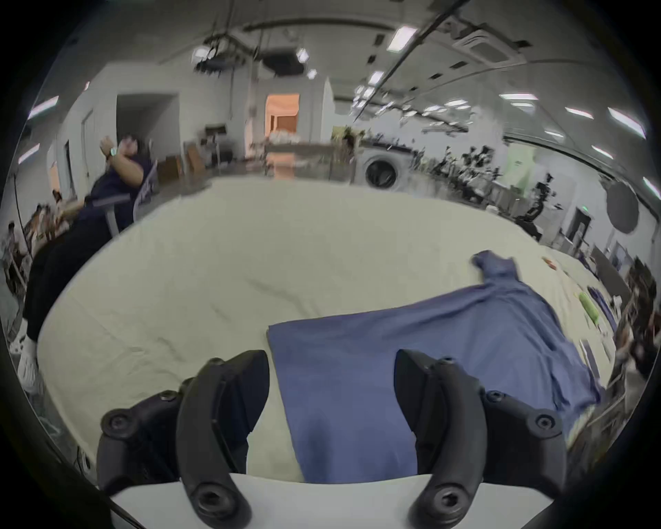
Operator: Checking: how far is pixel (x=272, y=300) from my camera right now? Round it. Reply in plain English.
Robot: Measured from the camera, pixel (x=272, y=300) is 27cm away.
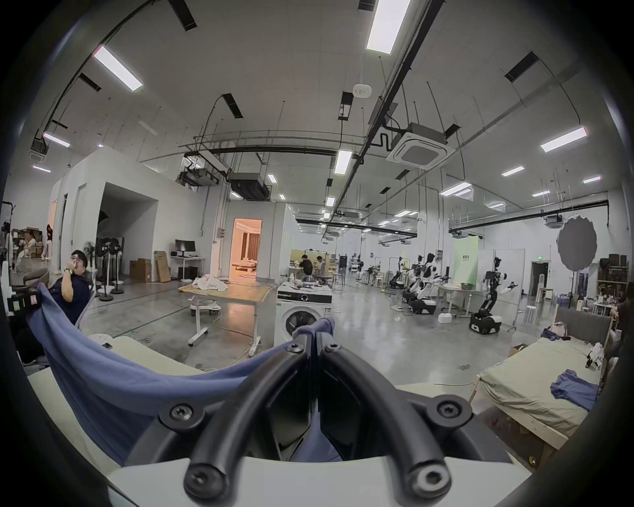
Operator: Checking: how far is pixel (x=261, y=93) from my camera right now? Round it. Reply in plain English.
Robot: Measured from the camera, pixel (x=261, y=93) is 366cm away.
